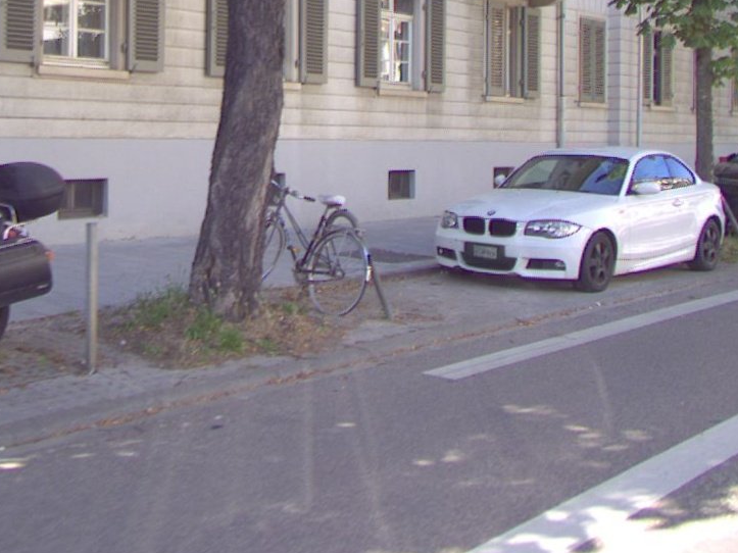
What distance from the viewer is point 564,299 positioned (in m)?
10.00

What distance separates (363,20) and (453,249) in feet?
19.0

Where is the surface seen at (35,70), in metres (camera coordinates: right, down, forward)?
(-3.71, -2.19, 10.84)

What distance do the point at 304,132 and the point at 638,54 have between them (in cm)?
1096

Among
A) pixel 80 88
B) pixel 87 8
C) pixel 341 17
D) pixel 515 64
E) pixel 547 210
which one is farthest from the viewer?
pixel 515 64

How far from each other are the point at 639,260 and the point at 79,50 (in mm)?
6541

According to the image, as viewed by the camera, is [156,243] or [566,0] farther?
[566,0]

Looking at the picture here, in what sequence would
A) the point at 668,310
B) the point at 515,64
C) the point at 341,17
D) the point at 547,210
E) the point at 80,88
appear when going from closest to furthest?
the point at 668,310 < the point at 547,210 < the point at 80,88 < the point at 341,17 < the point at 515,64

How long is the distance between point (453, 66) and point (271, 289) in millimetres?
9512

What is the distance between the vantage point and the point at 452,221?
11.3 meters

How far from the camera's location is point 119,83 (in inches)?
467

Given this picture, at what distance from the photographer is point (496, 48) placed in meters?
19.2

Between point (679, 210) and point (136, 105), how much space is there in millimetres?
6223

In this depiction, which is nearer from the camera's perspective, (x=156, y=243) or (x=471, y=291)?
(x=471, y=291)

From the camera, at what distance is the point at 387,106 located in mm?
16378

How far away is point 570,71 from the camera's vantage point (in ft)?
68.7

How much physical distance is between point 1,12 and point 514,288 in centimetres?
603

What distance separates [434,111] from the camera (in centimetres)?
1749

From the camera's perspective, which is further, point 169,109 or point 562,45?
point 562,45

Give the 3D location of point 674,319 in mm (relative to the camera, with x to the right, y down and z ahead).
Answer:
(2444, 302, 9274)

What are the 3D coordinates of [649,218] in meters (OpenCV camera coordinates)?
(2.84, -0.62, 11.45)

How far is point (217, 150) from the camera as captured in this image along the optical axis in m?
7.48

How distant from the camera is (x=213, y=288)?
7474 millimetres
